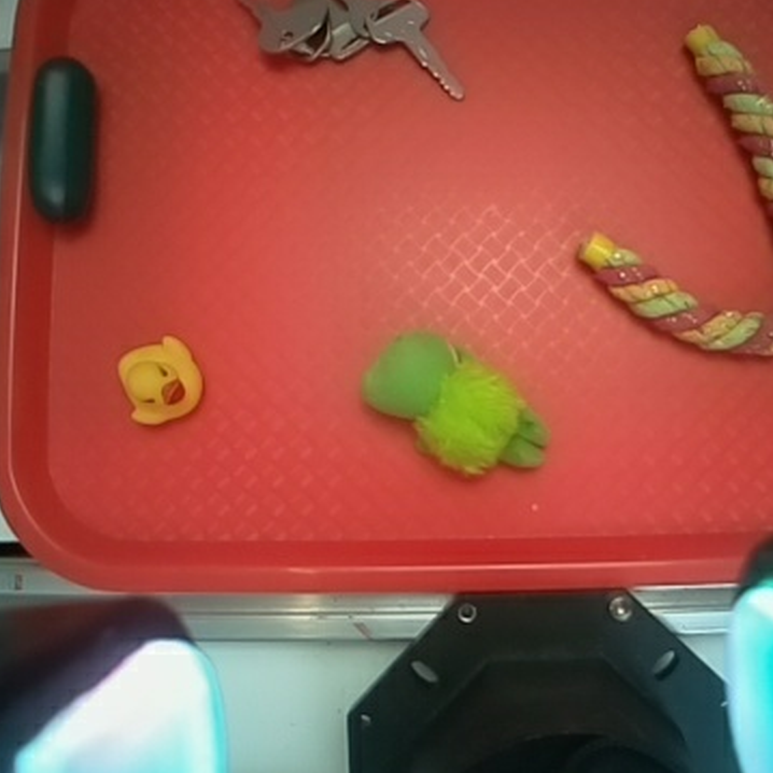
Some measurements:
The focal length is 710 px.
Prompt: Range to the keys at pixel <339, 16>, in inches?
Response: Around 11.5 inches.

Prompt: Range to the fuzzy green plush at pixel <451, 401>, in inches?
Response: Around 10.4 inches.

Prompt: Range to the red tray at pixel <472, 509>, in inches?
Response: Around 11.1 inches.

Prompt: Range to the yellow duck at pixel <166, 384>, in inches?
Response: Around 10.9 inches.

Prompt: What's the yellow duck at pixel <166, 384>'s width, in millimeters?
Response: I'd estimate 29 millimeters.

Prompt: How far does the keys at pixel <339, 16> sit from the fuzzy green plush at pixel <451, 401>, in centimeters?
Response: Roughly 17.0 centimeters.

